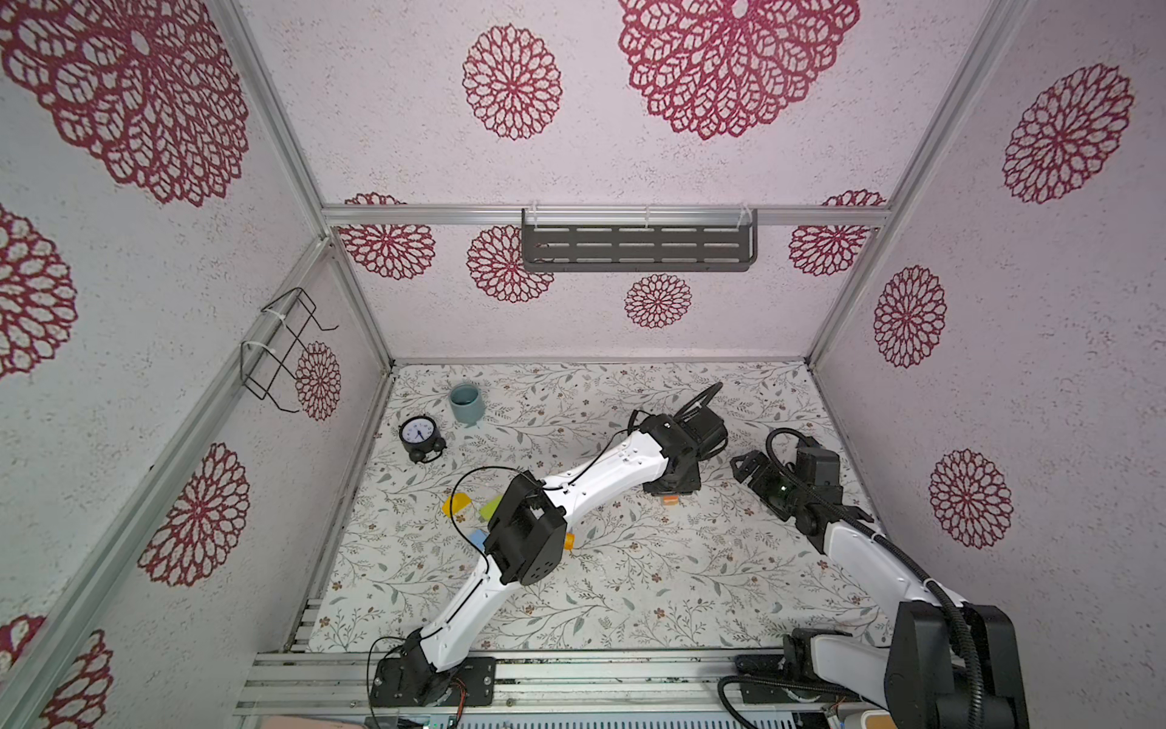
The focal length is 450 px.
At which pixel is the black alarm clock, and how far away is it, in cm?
(419, 435), 105.0 cm
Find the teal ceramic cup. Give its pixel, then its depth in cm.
(467, 406), 105.8 cm
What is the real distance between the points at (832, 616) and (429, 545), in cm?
77.6
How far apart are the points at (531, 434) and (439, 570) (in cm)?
36.2
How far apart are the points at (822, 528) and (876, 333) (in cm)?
63.8
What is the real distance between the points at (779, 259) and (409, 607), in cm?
108.1
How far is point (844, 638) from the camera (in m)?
0.639
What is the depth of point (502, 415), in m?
1.122
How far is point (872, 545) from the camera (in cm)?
55.6
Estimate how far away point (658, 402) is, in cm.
115.5
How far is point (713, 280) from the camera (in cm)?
111.0
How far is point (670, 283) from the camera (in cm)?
110.9
